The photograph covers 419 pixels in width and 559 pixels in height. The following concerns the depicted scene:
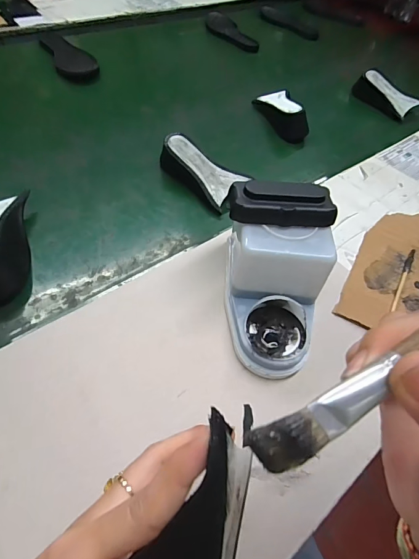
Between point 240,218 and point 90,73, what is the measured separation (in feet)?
2.126

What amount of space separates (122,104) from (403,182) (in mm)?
556

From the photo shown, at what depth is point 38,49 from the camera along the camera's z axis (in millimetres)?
801

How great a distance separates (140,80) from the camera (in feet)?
2.586

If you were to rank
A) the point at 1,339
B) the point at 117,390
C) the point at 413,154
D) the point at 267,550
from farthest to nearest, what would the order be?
the point at 413,154 → the point at 1,339 → the point at 117,390 → the point at 267,550

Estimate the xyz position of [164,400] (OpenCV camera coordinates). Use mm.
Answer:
(-43, 117, 341)

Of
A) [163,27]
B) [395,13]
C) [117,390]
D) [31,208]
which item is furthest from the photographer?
[395,13]

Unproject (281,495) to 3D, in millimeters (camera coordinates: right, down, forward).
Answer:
(63, 189, 309)

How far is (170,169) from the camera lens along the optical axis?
23.85 inches

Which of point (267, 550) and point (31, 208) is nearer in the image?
point (267, 550)

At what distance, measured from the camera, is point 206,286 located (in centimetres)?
43.6

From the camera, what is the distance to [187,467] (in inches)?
5.39

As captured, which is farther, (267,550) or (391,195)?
(391,195)

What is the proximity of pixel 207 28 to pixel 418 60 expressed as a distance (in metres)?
0.669

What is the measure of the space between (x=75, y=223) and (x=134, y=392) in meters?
0.271

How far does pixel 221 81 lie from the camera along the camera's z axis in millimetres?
824

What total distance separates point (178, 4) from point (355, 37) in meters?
0.607

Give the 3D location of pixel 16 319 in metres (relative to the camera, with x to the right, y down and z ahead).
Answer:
(-0.220, 0.046, 0.404)

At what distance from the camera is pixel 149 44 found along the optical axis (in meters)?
0.892

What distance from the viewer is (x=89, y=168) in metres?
0.577

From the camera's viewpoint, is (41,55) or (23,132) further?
(41,55)

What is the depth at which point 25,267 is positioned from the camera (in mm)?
441

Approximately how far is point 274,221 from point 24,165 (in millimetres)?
439
